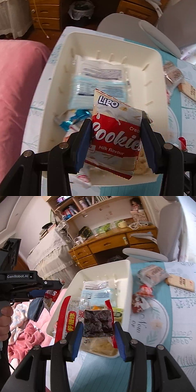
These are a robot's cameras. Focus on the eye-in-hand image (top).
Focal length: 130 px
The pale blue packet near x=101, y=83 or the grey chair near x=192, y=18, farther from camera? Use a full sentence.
Between the pale blue packet near x=101, y=83 and the grey chair near x=192, y=18, the greater distance from the camera belongs to the grey chair.

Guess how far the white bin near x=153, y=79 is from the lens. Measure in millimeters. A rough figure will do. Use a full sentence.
From the lens, the white bin near x=153, y=79 is about 307 mm away.

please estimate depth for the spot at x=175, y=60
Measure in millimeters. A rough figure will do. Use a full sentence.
Along the camera's viewing axis, the spot at x=175, y=60 is 413 mm out.

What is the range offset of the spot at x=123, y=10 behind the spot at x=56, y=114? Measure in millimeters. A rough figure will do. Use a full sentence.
With the spot at x=56, y=114 set to zero depth, the spot at x=123, y=10 sits at 542 mm.

